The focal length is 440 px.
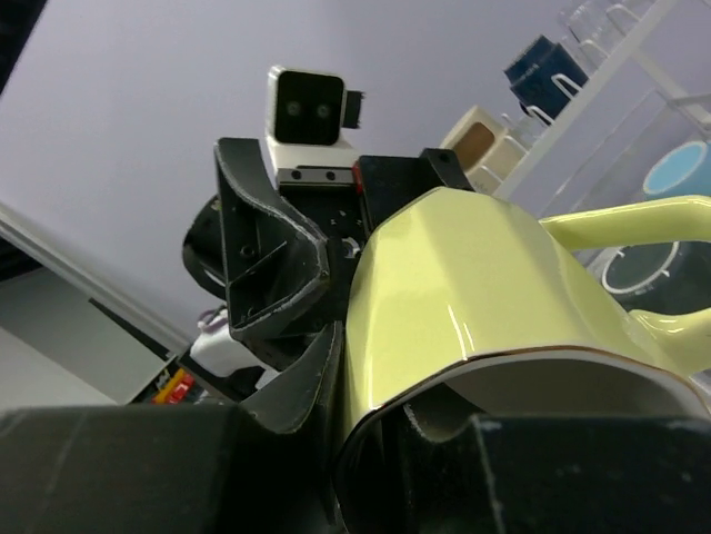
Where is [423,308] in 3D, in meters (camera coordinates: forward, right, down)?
(0.100, 0.014, 0.008)

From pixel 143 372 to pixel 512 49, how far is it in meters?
3.83

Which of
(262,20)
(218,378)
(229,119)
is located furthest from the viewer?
(229,119)

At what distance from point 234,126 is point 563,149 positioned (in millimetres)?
520

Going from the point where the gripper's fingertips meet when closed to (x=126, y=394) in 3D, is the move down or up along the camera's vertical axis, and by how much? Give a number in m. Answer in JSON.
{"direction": "down", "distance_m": 0.932}

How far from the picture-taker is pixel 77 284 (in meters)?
0.79

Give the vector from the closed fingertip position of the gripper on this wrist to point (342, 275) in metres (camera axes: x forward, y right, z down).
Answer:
(0.073, -0.010, -0.017)

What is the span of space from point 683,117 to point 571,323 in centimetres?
63.6

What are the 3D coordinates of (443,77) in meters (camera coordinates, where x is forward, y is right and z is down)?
(0.653, 0.119, -0.295)

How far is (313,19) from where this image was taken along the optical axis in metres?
0.64

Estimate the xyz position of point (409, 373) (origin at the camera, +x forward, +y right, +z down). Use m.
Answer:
(0.088, 0.009, 0.020)

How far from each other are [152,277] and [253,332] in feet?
2.27

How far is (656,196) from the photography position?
38.2 centimetres

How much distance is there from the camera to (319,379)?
0.10 m

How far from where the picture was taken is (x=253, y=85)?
0.68 metres

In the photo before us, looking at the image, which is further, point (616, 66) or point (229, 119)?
point (229, 119)

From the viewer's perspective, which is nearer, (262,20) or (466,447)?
(466,447)

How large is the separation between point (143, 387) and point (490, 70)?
12.239 feet

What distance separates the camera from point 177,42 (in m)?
0.67

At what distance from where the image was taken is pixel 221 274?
0.971 ft

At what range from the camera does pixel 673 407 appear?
9.7 centimetres

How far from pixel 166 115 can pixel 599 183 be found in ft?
2.19

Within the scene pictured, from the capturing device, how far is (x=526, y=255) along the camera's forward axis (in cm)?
11.0

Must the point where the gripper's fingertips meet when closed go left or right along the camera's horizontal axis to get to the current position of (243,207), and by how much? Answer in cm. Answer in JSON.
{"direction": "left", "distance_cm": 5.7}

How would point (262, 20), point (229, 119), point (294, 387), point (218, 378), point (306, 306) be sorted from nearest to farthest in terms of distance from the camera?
point (294, 387) < point (306, 306) < point (218, 378) < point (262, 20) < point (229, 119)

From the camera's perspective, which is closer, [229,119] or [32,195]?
[229,119]

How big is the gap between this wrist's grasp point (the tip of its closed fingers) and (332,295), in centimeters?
6.6
